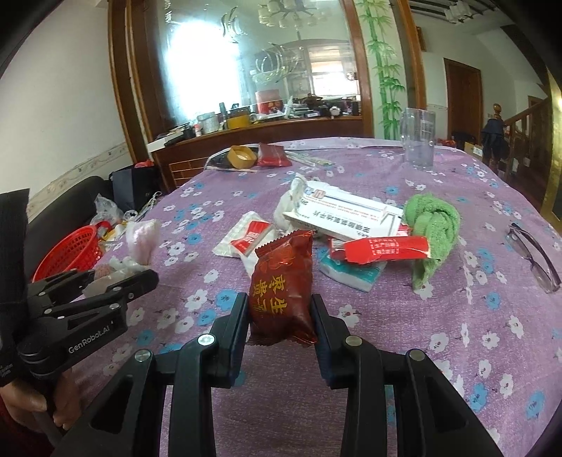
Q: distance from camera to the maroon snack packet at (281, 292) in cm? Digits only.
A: 11
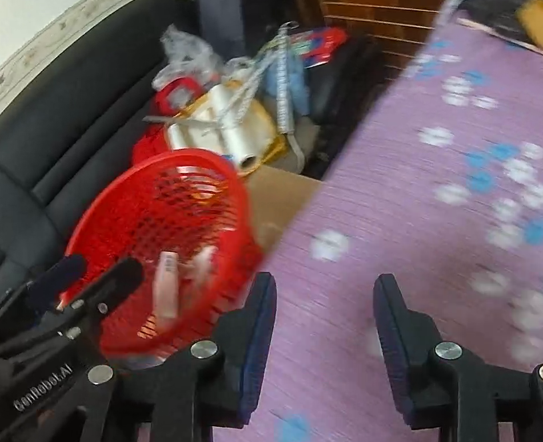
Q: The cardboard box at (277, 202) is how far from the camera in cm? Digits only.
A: 50
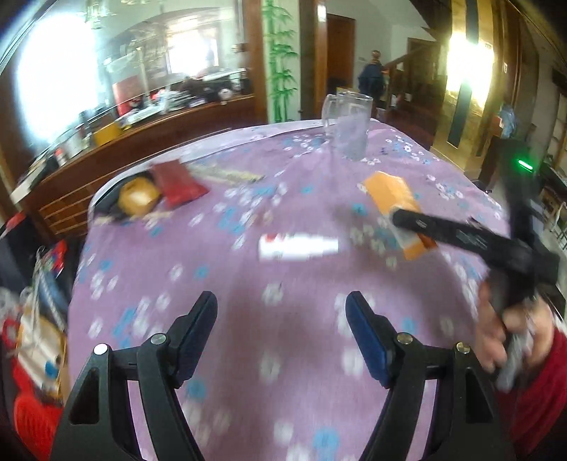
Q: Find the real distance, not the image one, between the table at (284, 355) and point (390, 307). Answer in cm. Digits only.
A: 13
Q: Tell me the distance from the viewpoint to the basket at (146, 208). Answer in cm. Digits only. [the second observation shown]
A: 37
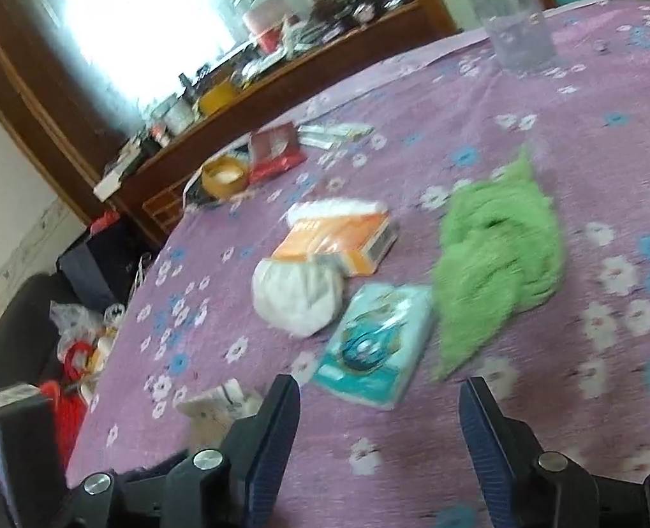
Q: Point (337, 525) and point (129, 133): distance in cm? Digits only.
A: 153
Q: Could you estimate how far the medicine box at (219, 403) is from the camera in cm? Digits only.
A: 25
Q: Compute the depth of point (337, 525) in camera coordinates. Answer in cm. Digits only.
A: 17
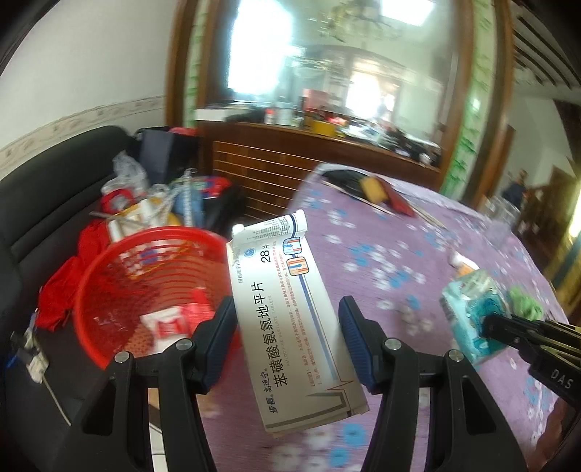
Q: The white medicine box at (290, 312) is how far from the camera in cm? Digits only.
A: 11
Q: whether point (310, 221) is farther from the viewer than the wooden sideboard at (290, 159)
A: No.
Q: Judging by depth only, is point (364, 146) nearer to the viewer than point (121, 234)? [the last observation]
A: No.
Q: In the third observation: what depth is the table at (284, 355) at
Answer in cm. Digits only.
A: 19
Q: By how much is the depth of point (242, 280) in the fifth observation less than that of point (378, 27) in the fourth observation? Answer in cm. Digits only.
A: 61
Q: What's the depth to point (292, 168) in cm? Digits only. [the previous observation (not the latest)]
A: 54
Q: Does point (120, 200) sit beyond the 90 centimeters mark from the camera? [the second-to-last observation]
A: Yes.
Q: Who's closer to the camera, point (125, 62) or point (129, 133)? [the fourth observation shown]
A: point (125, 62)
